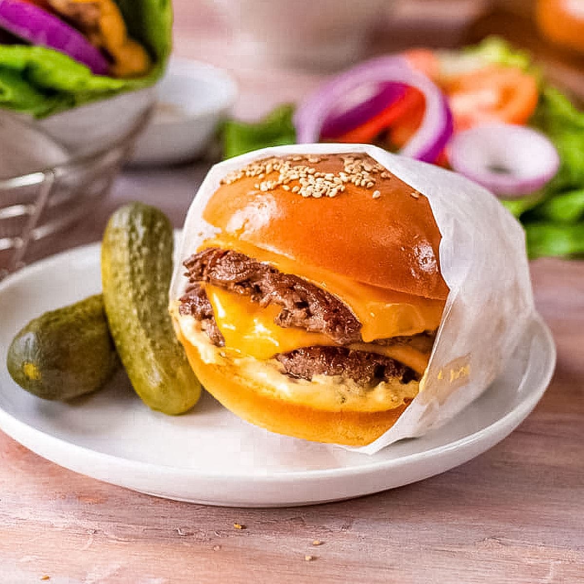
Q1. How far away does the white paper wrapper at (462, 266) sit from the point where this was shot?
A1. About 51.8 cm.

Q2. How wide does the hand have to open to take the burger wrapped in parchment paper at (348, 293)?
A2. About 11.5 cm.

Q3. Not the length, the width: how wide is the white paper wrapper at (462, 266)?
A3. About 11.4 cm.

